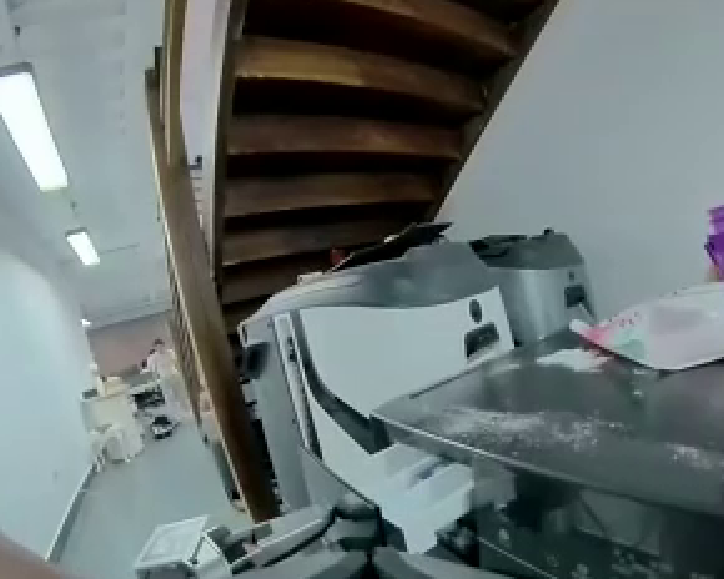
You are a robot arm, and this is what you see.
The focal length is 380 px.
Please tell me the depth of the point at (126,160) as seen from the camera. Use m. Tell me briefly.
Answer: Roughly 2.71 metres from the viewpoint.
How far away does the point at (570,298) sit from the point where this was shot (m)? Answer in a sentence.
Answer: I'd estimate 1.23 metres.
between the point at (233,91) and the point at (552,58) which is further from camera
Answer in a sentence.
Answer: My answer is the point at (552,58).
